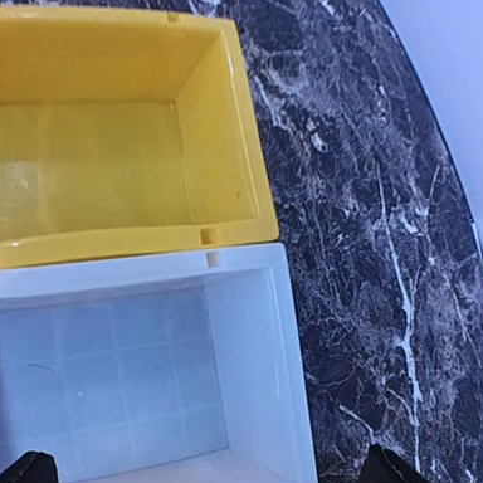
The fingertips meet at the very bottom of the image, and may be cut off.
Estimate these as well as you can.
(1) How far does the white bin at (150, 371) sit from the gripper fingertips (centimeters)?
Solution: 14.4 centimeters
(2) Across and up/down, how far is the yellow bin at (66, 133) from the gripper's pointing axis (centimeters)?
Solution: left: 8.4 centimeters, up: 5.2 centimeters
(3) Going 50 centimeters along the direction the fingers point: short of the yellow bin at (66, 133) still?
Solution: nope
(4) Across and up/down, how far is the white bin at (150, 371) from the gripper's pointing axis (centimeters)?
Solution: left: 3.3 centimeters, down: 7.0 centimeters
